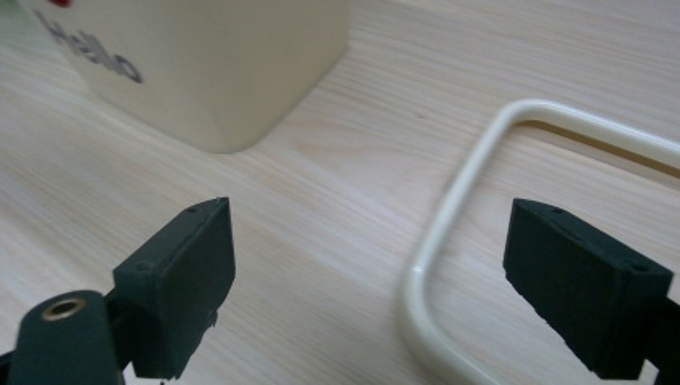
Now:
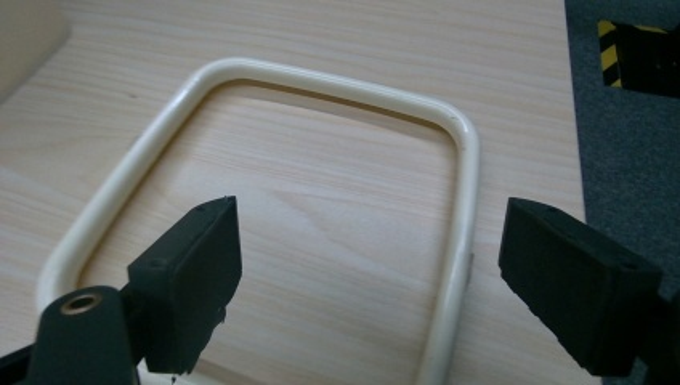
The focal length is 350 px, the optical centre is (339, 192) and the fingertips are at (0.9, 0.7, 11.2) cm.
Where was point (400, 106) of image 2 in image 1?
out of view
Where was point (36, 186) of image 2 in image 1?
[346, 188]
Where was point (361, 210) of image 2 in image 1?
out of view
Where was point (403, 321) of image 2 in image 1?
out of view
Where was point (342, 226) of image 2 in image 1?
out of view
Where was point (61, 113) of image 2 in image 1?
[354, 120]
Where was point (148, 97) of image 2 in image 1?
[434, 120]
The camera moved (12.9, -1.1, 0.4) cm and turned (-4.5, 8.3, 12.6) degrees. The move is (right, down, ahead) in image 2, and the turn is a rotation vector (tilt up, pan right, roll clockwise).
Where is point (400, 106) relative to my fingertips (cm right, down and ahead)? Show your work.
Match in image 1: out of view, so can't triangulate
Depth by eye ≈ 19.1 cm
Right of the camera = (x − centre x) × depth / focal length = (400 − 339) × 19.1 / 350 = 3.3 cm
Down from the camera = (y − centre y) × depth / focal length = (106 − 192) × 19.1 / 350 = -4.7 cm
Offset = (right, down, depth) − fingertips = (3.3, -4.7, 19.1) − (0.9, 0.7, 11.2) = (2.4, -5.4, 7.9) cm
Between the fingers? no
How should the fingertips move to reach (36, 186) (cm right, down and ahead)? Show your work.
Match in image 1: (346, 188)
Lens distortion: small
Without the rotation = (346, 188) rotated by (4.5, -8.3, -12.6) degrees = (291, 165)
Shift in x = 291 − 36 = 255 px
Pixels from centre = 291 − 339 = -48 px
Depth = (focal length × move right − pixels from centre × move ahead) / shift = (350 × 12.9 − (-48) × 0.4) / 255 = (4515 − (-19.2)) / 255 = 4534.2 / 255 = 17.8 cm
Right of the camera ≈ -15.6 cm
Down from the camera ≈ -0.3 cm
Offset = (right, down, depth) − fingertips = (-15.6, -0.3, 17.8) − (0.9, 0.7, 11.2) = (-16.5, -1.0, 6.6) cm
Between the fingers? no
